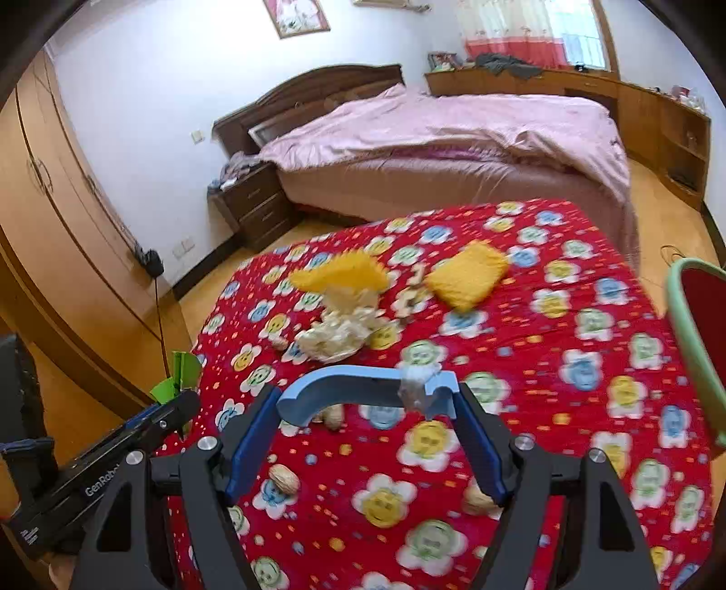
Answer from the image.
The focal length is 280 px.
Prompt: Where along the depth axis is point column 430, row 207, counting from the camera?
Options: 22 inches | 38 inches
Response: 38 inches

Prompt: Where along the depth axis is point column 385, row 158, counting from the camera?
Options: 40 inches | 60 inches
Response: 40 inches

Prompt: Where along the depth axis is point column 199, row 113, counting from the camera?
Options: 52 inches | 111 inches | 502 inches | 236 inches
Response: 52 inches

Prompt: Where along the depth axis is point column 588, row 394, counting from the camera?
Options: 6 inches | 3 inches
Response: 6 inches

Prompt: Where along the depth axis is point column 499, row 157, counting from the camera?
Options: 6 inches | 13 inches | 27 inches | 58 inches
Response: 27 inches

